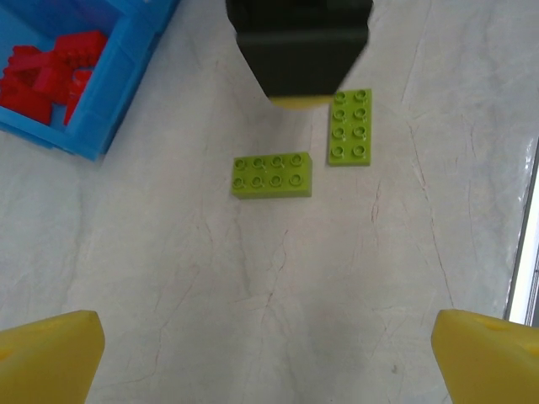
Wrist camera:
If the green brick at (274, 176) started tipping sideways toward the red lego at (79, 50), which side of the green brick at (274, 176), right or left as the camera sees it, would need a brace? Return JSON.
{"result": "left"}
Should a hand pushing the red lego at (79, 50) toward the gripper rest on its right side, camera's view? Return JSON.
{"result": "no"}
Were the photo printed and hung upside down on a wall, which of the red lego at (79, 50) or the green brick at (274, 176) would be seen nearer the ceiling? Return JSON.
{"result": "the green brick"}
